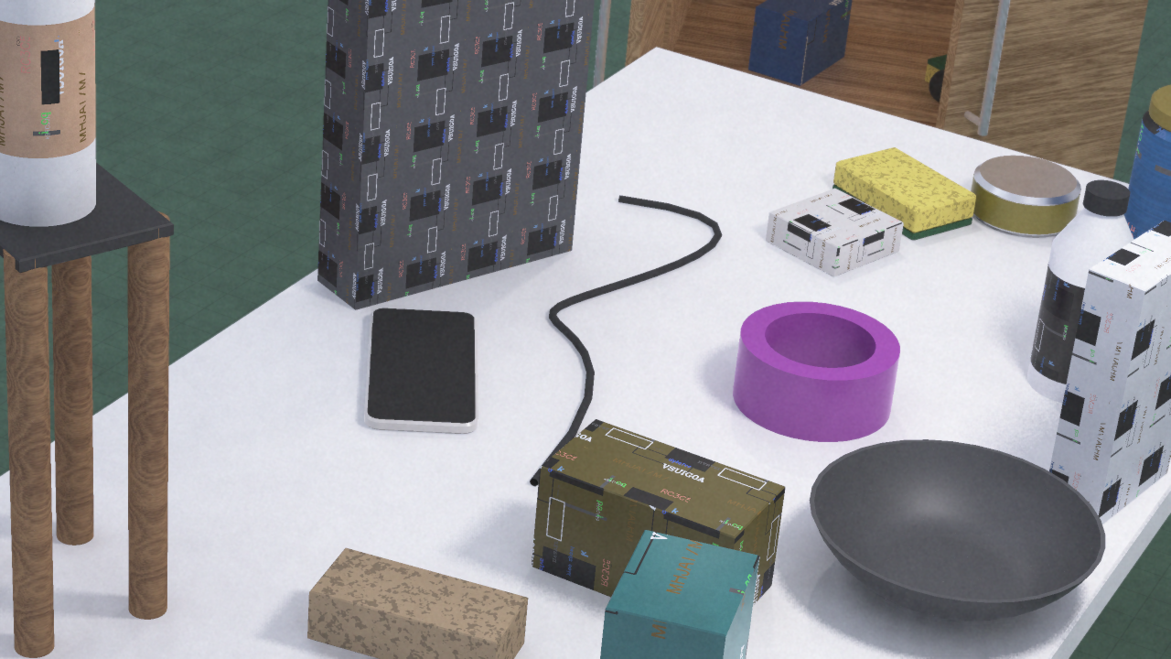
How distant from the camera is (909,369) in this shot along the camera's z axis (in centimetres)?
186.3

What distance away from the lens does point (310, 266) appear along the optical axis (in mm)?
3884

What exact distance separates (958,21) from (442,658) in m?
1.47

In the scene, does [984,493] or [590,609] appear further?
[984,493]

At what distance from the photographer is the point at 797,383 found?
1.75 metres

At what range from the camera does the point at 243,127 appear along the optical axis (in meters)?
4.29

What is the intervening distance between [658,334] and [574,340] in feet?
0.22

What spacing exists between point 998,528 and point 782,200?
1.597 feet

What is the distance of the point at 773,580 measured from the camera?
1615 millimetres

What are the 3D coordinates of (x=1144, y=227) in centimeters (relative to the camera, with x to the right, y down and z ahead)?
(42.7, -7.8, 200.6)

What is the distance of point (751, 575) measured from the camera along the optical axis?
139.2 centimetres

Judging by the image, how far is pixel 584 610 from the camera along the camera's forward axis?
1571mm

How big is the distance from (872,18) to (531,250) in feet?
4.54

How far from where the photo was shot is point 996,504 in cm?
167.8

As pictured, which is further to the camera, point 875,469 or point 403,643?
point 875,469

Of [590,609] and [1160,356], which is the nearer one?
[590,609]

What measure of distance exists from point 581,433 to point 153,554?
273 millimetres

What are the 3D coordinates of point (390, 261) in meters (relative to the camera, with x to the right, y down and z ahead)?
(-0.139, -0.048, 1.871)

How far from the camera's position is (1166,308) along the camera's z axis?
165.1 cm

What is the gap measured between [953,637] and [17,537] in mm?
553

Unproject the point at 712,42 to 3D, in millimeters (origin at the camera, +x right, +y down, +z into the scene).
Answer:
(152, -345, 3160)
